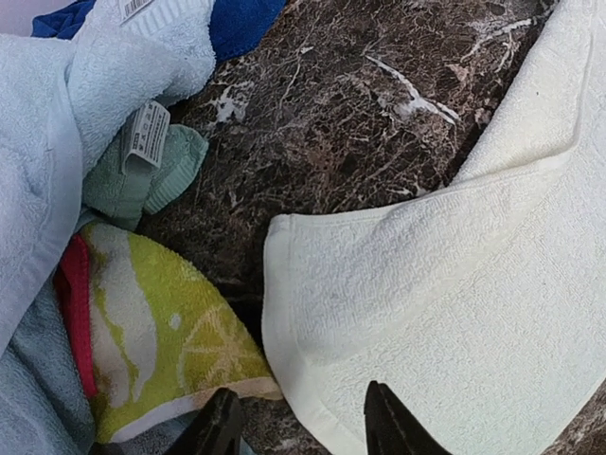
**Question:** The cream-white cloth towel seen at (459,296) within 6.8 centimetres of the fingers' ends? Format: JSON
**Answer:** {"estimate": false}

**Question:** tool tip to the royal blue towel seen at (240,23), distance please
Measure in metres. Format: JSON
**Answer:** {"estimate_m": 0.213}

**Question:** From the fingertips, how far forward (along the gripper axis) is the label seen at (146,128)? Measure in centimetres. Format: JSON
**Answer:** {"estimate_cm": 7.6}

